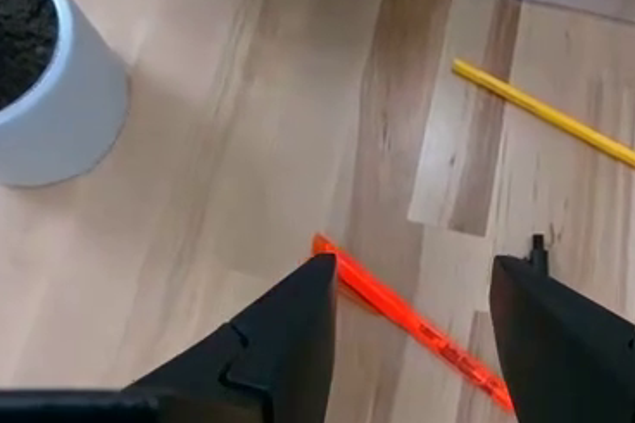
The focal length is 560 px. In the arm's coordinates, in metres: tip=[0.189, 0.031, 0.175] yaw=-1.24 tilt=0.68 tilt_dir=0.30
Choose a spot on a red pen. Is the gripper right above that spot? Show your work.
Red pen: at (413, 323)
Spot straight below the gripper: (383, 344)
Offset right in the image ≈ 0.016 m
Offset up in the image ≈ 0.010 m
Image right, in the arm's axes = (cos(yaw), sin(yaw)) = (cos(-1.24), sin(-1.24)) = (0.325, -0.946)
Image up, in the arm's axes = (-sin(yaw), cos(yaw)) = (0.946, 0.325)
Move = offset right × image right + offset up × image up = 0.016 × (0.325, -0.946) + 0.010 × (0.946, 0.325) = (0.015, -0.012) m
New position = tip + move = (0.189, 0.031) + (0.015, -0.012) = (0.204, 0.019) m
Length of the move = √(0.015² + (-0.012)²) = 0.019 m
Lined up (within 0.02 m)? 0.019 < 0.02, so yes
